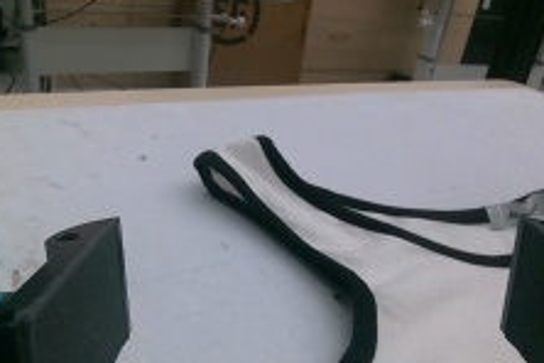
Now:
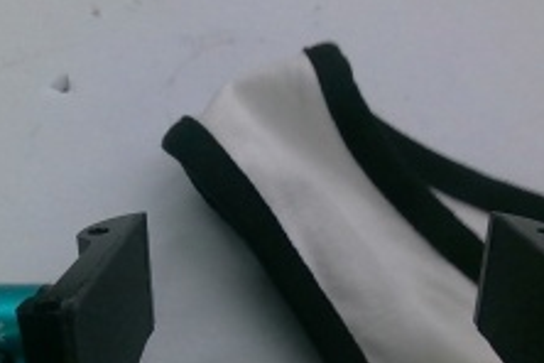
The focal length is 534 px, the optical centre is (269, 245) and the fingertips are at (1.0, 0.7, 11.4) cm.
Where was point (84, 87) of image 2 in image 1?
[150, 160]
